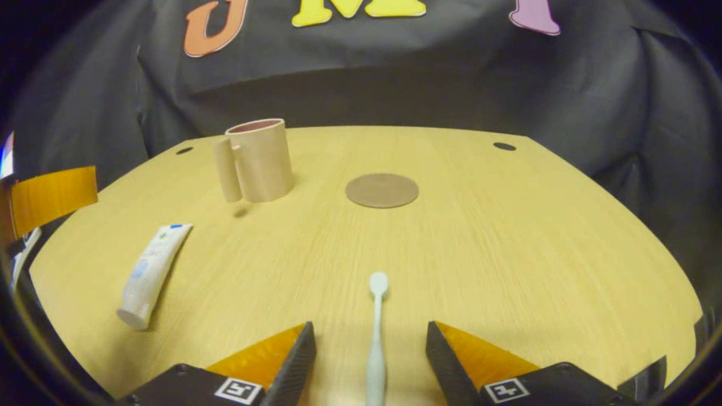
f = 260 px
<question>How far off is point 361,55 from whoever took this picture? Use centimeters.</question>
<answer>That's 52.5 centimeters.</answer>
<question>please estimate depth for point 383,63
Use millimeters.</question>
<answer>That's 527 millimeters.</answer>
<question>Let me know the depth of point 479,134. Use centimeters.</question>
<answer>The depth is 53.9 centimeters.</answer>
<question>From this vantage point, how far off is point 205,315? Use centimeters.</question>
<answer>About 14.0 centimeters.</answer>
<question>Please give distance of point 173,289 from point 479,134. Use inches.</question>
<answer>25.2 inches</answer>
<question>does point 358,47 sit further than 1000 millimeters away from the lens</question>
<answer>no</answer>
